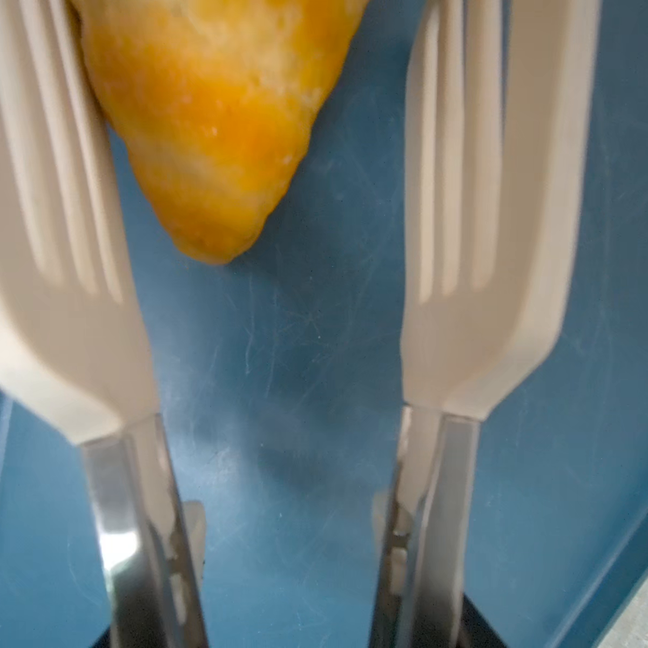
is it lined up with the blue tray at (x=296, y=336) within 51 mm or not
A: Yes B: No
A: Yes

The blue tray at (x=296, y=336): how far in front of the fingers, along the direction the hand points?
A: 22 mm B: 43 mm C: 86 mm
B: 43 mm

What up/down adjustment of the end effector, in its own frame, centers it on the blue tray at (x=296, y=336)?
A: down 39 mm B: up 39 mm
B: up 39 mm

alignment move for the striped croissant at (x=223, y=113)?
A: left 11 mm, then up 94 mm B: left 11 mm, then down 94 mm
A: left 11 mm, then up 94 mm

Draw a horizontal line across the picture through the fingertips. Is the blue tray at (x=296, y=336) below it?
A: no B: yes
A: no

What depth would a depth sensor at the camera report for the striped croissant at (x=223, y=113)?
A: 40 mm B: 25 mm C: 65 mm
C: 65 mm

